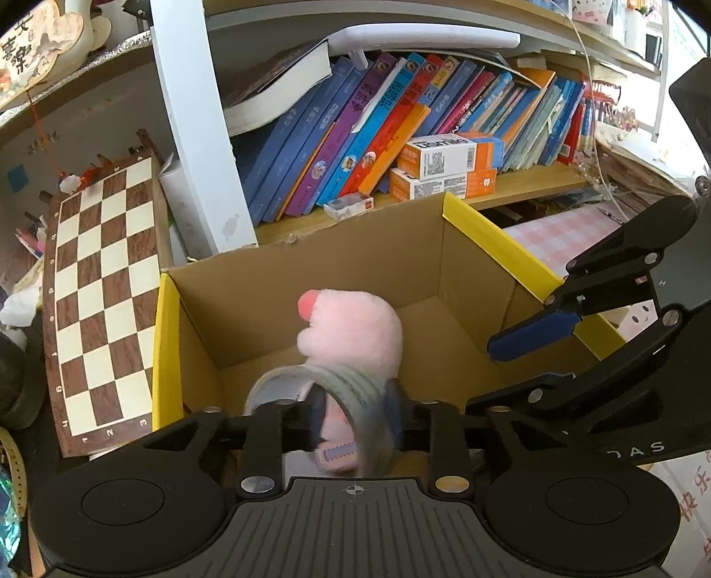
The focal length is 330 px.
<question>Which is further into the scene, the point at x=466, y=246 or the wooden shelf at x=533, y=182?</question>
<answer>The wooden shelf at x=533, y=182.</answer>
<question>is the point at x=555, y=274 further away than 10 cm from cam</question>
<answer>Yes.</answer>
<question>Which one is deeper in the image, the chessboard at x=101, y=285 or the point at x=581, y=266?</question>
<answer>The chessboard at x=101, y=285.</answer>
